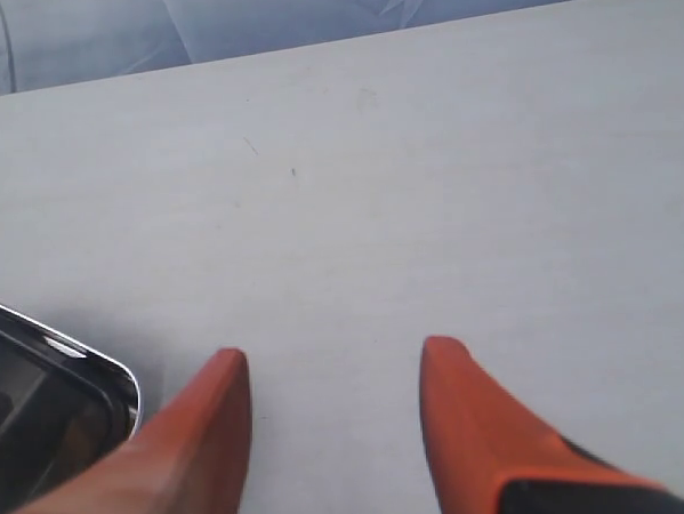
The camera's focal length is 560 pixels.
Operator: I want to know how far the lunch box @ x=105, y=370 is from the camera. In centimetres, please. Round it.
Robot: 37
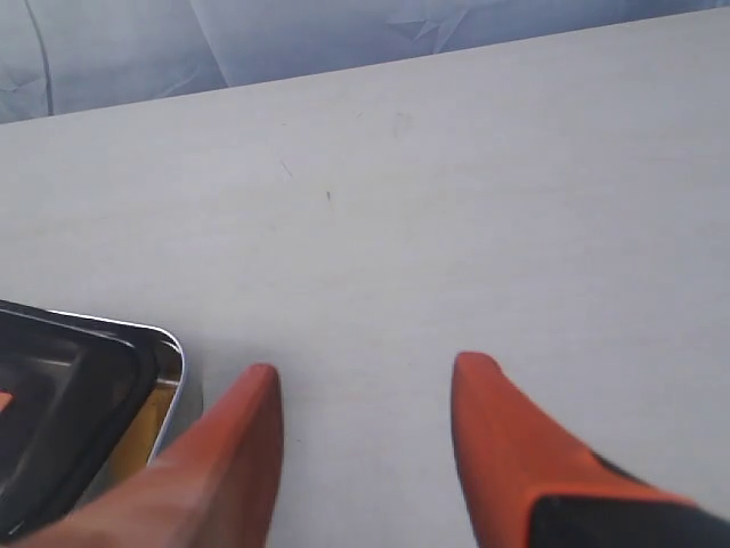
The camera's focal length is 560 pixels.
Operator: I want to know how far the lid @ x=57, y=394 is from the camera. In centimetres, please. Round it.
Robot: 38
